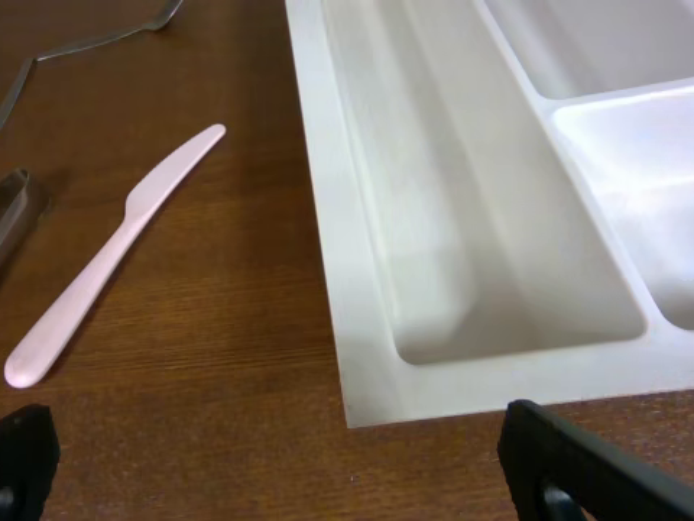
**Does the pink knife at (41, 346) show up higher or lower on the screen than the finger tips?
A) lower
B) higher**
B) higher

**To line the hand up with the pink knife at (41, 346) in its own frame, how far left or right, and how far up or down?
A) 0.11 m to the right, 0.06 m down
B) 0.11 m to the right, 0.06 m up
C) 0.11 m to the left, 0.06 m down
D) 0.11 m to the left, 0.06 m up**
C) 0.11 m to the left, 0.06 m down

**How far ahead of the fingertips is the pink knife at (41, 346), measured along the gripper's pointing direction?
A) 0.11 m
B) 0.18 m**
A) 0.11 m

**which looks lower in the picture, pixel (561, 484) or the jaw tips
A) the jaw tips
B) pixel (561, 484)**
B) pixel (561, 484)

